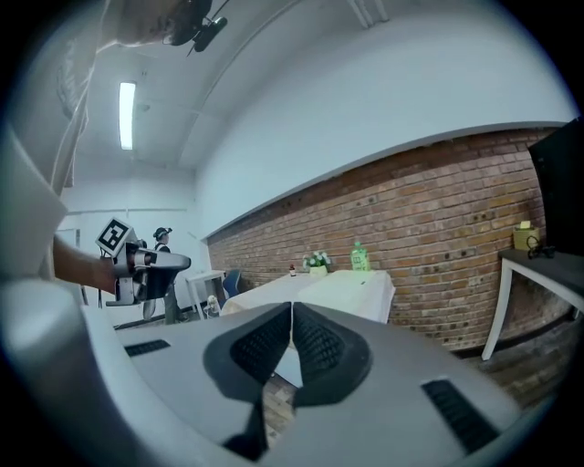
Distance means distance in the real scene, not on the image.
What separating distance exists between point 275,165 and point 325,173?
49.1 centimetres

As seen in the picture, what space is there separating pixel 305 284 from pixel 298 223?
50.9 cm

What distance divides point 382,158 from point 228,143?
6.433 ft

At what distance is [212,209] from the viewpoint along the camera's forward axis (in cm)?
205.7

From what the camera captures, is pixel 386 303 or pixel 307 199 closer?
pixel 386 303

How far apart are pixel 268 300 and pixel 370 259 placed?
671mm

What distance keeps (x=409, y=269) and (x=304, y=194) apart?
91.8 centimetres

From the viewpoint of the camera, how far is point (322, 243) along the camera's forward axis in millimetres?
1027

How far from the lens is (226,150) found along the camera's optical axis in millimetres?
1701

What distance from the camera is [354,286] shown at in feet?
1.652

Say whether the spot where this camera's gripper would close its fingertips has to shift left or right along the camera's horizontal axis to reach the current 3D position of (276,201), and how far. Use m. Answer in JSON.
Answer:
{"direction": "left", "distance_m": 0.155}

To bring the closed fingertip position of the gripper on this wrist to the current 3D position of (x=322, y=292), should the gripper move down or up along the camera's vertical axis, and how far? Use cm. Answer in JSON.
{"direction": "down", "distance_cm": 18.0}

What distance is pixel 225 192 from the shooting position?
170.2 centimetres

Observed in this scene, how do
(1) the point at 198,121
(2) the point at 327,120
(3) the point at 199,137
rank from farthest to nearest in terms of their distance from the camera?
(3) the point at 199,137 > (1) the point at 198,121 > (2) the point at 327,120

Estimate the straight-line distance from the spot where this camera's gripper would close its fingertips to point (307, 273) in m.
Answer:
1.063

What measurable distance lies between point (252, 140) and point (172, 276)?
157.6 centimetres

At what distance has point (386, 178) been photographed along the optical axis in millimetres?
722

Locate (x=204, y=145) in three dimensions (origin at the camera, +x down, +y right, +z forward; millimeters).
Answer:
(-1747, -1744, 2156)

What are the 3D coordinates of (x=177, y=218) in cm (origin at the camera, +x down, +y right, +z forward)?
(-34.0, -250.4, 244.7)

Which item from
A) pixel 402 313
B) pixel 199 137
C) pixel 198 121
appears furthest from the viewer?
pixel 199 137

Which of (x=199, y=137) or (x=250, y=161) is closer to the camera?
(x=250, y=161)

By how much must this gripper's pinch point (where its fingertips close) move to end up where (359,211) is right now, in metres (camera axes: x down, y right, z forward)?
(-0.204, 0.441, 0.738)

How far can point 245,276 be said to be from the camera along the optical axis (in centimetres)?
175.5

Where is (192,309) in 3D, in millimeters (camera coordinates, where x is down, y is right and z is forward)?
(1602, -2151, 2313)

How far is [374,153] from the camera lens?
2.101 feet

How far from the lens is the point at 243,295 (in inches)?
32.23
